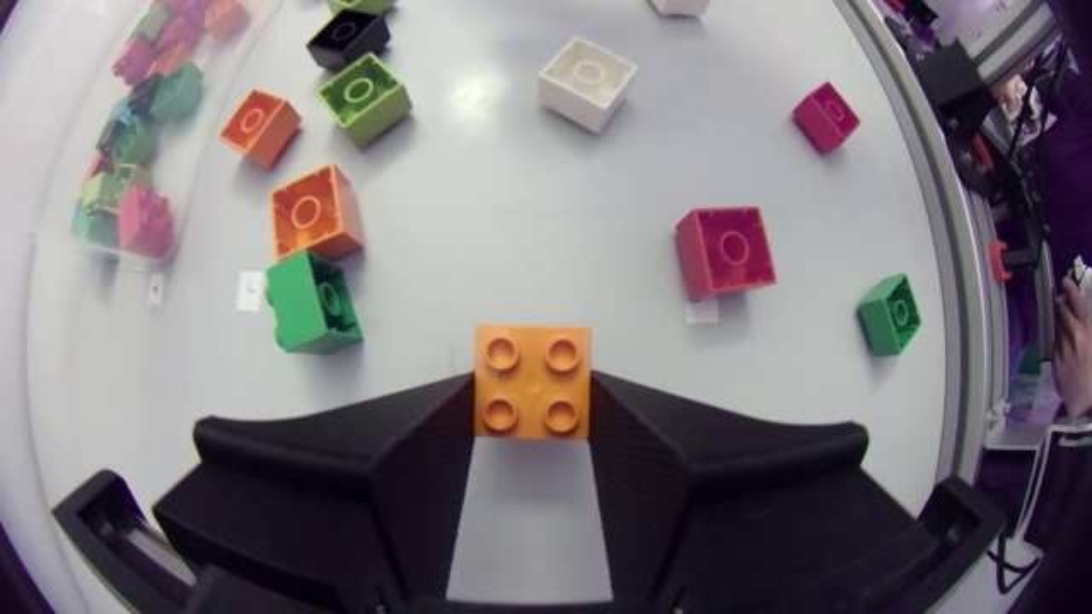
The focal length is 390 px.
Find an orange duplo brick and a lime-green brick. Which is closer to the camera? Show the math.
Orange duplo brick: at (533, 359), depth ≈ 10.2 cm
Lime-green brick: at (365, 96), depth ≈ 14.1 cm
Comparison: 10.2 < 14.1
Closer to the camera: orange duplo brick
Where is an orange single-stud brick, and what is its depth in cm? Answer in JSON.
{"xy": [313, 203], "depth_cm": 13.3}
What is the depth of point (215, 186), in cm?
15.5
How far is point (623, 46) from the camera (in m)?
0.17
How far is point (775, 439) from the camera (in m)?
0.04
